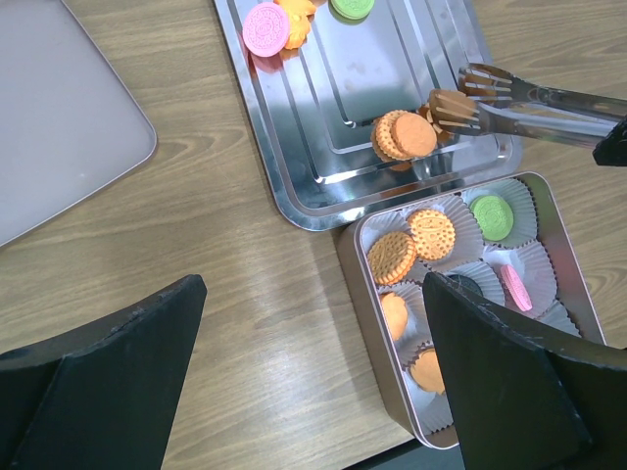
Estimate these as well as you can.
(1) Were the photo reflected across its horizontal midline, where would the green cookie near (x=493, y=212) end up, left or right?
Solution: Right.
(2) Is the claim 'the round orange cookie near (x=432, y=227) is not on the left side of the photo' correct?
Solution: Yes.
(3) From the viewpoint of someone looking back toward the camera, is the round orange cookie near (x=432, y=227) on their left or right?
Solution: Left.
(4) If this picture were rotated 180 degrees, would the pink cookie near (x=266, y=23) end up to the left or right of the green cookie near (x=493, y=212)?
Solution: Right.
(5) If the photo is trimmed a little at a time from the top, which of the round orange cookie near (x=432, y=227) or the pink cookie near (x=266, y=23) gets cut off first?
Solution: The pink cookie.
